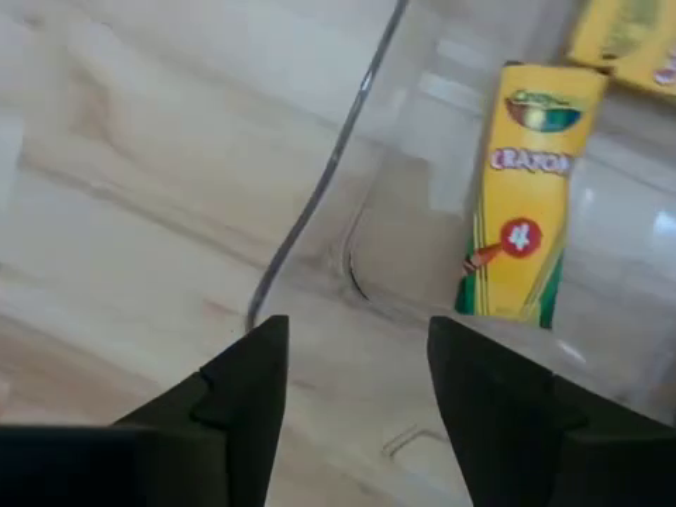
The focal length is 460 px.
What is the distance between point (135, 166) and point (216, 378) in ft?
0.568

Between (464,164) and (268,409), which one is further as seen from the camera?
(464,164)

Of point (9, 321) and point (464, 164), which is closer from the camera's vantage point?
point (464, 164)

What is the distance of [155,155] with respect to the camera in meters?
0.212

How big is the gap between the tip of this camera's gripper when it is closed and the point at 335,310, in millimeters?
106

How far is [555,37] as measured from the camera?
193 millimetres

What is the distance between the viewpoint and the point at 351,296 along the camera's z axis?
8.42 inches

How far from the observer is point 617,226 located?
7.90 inches

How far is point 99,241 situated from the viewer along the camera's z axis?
22.0 centimetres

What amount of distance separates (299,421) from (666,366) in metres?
0.168

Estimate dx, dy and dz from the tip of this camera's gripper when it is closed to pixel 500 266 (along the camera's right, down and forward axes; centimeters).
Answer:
(5.8, -1.4, 7.1)

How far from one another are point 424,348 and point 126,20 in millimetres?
204

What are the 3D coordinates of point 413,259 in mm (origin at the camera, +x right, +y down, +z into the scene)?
(34, 3, 209)

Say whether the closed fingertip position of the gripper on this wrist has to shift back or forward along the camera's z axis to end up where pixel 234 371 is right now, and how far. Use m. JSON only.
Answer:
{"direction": "back", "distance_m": 0.036}

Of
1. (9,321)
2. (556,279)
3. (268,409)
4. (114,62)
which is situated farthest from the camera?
(9,321)

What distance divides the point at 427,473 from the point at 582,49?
19.6 cm

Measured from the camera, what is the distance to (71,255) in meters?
0.222

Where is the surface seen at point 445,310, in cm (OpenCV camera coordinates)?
(4.9, 2.6, 21.1)

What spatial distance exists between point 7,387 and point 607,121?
31.8 cm

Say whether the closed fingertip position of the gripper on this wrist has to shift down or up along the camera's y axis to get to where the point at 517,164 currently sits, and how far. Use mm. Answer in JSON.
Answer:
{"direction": "up", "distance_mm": 54}

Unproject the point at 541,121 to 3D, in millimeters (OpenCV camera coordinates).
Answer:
(77, -50, 177)

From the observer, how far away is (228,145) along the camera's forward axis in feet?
0.685

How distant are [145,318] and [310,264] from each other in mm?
88

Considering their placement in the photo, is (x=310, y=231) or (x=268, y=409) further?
(x=310, y=231)

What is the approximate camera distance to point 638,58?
0.177m

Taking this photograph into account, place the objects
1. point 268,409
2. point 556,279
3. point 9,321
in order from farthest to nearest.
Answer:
1. point 9,321
2. point 556,279
3. point 268,409

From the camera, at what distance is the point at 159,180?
0.213 metres
